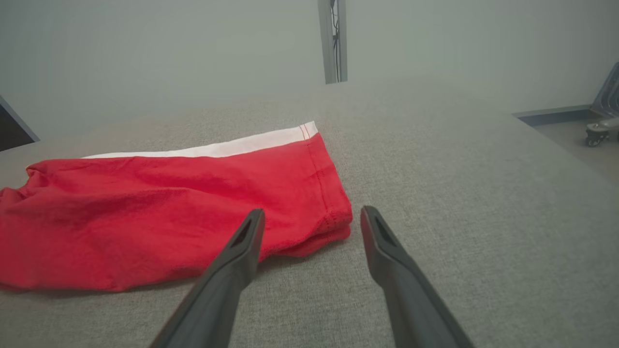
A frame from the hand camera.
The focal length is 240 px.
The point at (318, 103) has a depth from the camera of 0.344 m.
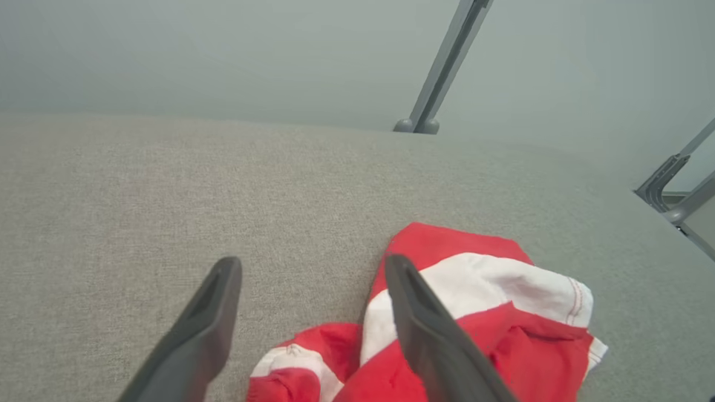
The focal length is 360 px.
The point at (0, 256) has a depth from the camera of 0.183 m.
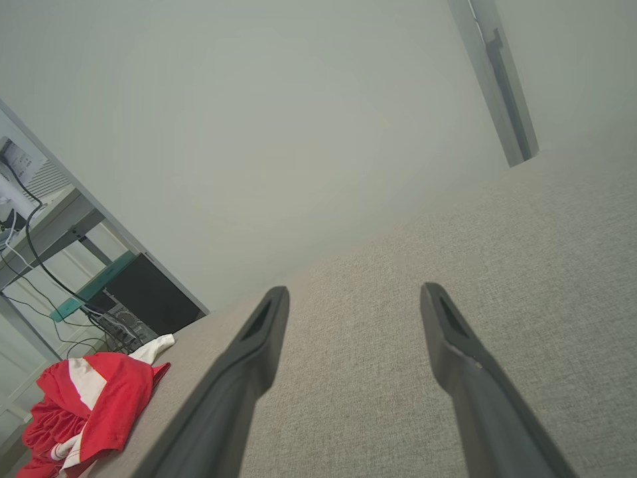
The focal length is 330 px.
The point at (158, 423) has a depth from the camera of 0.394 m.
